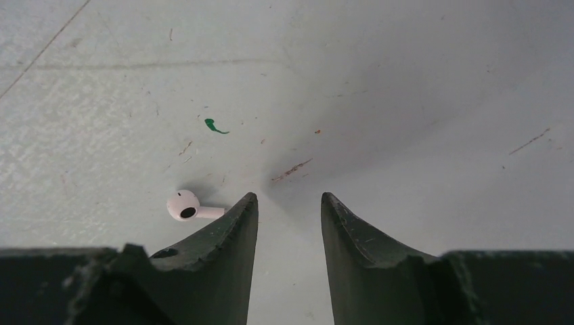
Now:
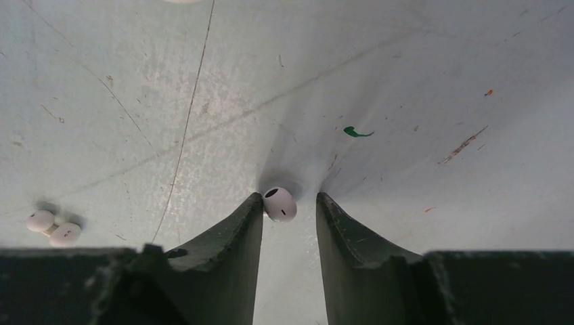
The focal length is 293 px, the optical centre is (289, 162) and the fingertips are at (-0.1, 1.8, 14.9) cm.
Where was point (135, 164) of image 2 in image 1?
out of view
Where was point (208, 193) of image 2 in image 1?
[33, 139]
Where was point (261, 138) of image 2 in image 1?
[124, 98]
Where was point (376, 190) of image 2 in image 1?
[216, 190]
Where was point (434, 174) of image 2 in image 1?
[267, 189]
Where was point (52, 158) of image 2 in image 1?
out of view
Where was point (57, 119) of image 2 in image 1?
out of view
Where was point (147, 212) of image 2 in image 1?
out of view
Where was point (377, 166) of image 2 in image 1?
[223, 166]
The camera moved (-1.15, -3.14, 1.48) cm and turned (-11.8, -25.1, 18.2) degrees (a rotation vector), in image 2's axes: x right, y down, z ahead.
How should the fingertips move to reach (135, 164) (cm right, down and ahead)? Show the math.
Same point in image 1: out of view, so can't triangulate
Estimated depth ≈ 14.4 cm
Right of the camera = (x − centre x) × depth / focal length = (135 − 289) × 14.4 / 293 = -7.6 cm
Down from the camera = (y − centre y) × depth / focal length = (164 − 162) × 14.4 / 293 = 0.1 cm
From the fingertips = (right, down, depth) − fingertips = (-7.6, 0.1, 14.4) − (-0.1, 1.8, 14.9) = (-7.5, -1.7, -0.5) cm
Would closing now pinch that exact spot? no
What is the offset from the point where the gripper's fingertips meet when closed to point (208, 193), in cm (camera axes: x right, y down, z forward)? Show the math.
Same point in image 1: (33, 139)
Lens distortion: small
Without the rotation = (33, 139) rotated by (11.8, 25.1, -18.2) degrees = (198, 136)
Parallax in y = 136 − 193 = -57 px
Pixels from centre = 136 − 162 = -26 px
Depth = (focal length × move down − pixels from centre × move ahead) / parallax = (293 × (-3.14) − (-26) × 1.48) / (-57) = (-920.02 − (-38.48)) / (-57) = -881.54 / (-57) = 15.5 cm
Right of the camera = (x − centre x) × depth / focal length = (208 − 289) × 15.5 / 293 = -4.3 cm
Down from the camera = (y − centre y) × depth / focal length = (193 − 162) × 15.5 / 293 = 1.6 cm
From the fingertips = (right, down, depth) − fingertips = (-4.3, 1.6, 15.5) − (-0.1, 1.8, 14.9) = (-4.2, -0.2, 0.6) cm
Would closing now pinch that exact spot? maybe
